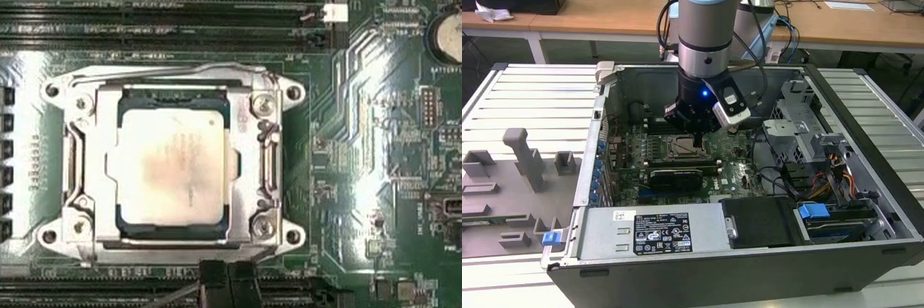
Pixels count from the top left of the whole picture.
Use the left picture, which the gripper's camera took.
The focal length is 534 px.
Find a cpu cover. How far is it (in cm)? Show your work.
Pixel: (267, 157)
Edges: (64, 164), (280, 164)
Span in the image = 280 - 64 = 216 px
Physical span ~ 8.1 cm
Distance from the camera = focal length * physical span / span in the image = 534 * 8.1 / 216 = 20.0 cm
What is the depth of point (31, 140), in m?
0.205
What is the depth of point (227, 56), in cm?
20.9
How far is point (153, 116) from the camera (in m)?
0.200
